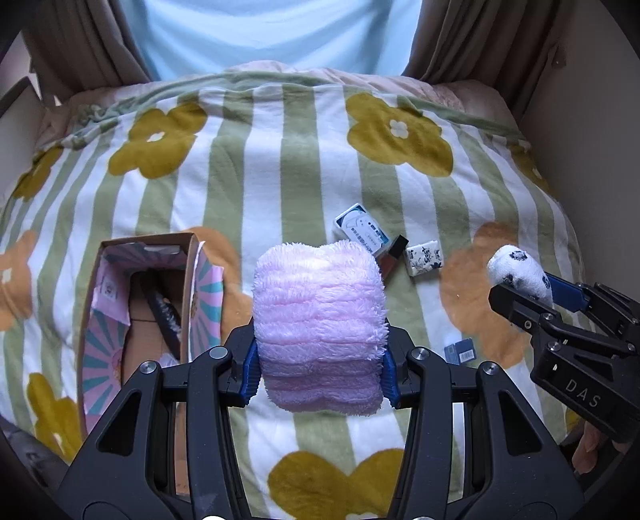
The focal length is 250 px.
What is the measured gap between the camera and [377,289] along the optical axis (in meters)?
0.093

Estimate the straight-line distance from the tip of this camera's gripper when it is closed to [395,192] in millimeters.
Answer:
311

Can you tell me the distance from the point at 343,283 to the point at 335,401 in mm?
47

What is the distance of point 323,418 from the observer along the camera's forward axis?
262 millimetres

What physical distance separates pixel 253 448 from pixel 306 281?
27.2 cm

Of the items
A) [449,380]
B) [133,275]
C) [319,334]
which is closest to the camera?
[449,380]

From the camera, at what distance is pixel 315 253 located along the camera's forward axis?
3.84 inches

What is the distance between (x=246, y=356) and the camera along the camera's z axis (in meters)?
0.077

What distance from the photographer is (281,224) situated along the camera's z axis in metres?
0.359

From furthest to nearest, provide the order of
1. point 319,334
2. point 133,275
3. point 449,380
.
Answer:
point 133,275, point 319,334, point 449,380

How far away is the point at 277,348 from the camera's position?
83mm

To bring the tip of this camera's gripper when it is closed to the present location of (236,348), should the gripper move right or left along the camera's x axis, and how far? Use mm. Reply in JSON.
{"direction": "left", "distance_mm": 29}

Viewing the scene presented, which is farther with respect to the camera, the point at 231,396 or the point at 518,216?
the point at 518,216

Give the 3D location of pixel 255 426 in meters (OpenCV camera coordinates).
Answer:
(-0.078, 0.206, 0.251)

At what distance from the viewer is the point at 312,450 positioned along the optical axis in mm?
236

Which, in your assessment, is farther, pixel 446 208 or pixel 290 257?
pixel 446 208

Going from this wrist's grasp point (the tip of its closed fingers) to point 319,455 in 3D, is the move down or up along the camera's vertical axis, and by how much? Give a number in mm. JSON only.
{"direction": "down", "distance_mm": 202}

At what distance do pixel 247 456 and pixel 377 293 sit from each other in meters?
0.282

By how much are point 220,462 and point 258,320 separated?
55 mm

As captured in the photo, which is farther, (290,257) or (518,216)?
(518,216)

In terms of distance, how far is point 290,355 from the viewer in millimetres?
83

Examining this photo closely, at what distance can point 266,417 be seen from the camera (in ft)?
0.854

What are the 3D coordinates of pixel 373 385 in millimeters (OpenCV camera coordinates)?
(21, 47, 85)

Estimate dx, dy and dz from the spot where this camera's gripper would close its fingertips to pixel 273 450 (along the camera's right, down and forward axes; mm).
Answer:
(-54, 195, 101)

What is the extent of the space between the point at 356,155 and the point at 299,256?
357mm

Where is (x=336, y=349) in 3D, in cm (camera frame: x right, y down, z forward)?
(0.6, 3.0, 8.2)
